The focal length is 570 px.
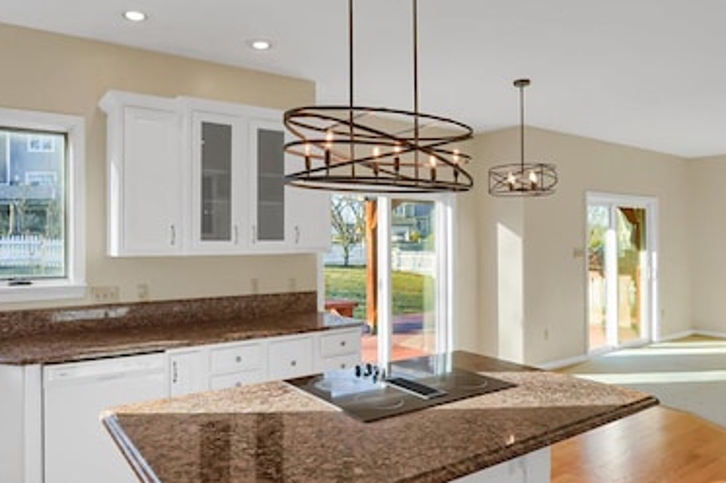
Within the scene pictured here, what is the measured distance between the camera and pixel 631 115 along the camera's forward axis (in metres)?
6.07

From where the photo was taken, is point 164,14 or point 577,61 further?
point 577,61

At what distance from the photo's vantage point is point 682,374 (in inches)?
251

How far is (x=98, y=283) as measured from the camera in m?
3.48

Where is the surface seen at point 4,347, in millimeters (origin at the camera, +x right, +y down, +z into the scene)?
(-1916, 566, 2860)

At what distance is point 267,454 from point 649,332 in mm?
8018

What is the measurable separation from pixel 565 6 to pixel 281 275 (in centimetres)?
253

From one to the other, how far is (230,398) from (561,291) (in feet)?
17.9

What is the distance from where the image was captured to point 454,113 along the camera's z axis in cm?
576

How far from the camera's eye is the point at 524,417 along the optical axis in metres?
1.86

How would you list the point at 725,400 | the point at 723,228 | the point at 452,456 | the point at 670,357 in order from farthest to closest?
the point at 723,228 > the point at 670,357 > the point at 725,400 > the point at 452,456

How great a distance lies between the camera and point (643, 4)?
3.36 metres

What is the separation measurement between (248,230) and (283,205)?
1.13 ft

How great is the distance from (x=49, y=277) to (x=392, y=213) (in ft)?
10.8

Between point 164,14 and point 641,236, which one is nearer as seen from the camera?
point 164,14

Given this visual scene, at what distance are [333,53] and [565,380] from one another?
2.60m

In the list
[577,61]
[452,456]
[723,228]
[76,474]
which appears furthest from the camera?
[723,228]

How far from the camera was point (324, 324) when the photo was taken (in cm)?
381

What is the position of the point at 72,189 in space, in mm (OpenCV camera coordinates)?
(-1809, -318, 3418)

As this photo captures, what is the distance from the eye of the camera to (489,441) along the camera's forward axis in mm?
1634

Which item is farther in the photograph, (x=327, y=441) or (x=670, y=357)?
(x=670, y=357)

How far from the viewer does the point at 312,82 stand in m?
4.53

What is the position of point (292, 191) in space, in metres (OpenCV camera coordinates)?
(-0.52, -0.35, 4.07)
